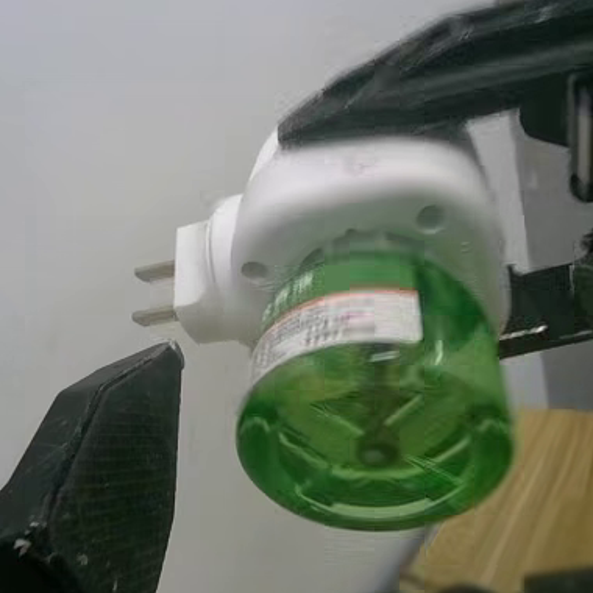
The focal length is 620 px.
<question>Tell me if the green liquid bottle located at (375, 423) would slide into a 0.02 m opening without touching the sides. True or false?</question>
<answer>false</answer>
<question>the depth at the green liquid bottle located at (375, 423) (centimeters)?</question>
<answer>9.2 cm</answer>
